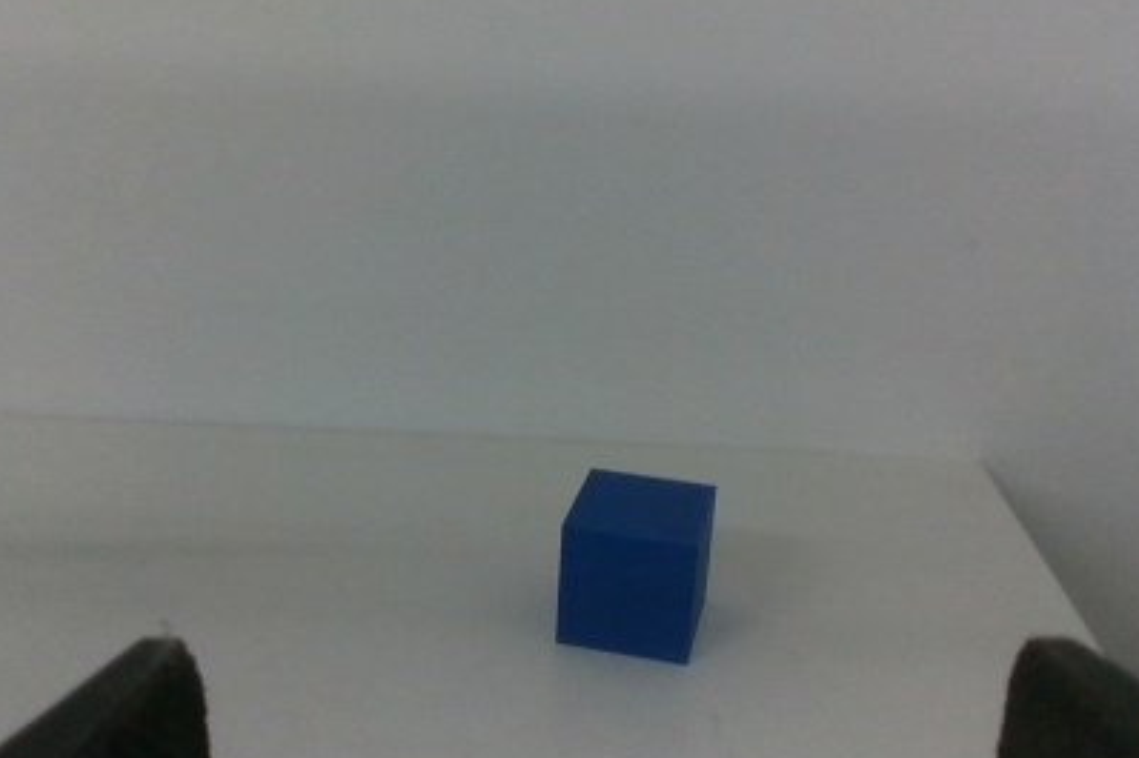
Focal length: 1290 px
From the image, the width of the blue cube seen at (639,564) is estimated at 5.4 centimeters.
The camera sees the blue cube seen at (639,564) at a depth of 46.1 centimeters.
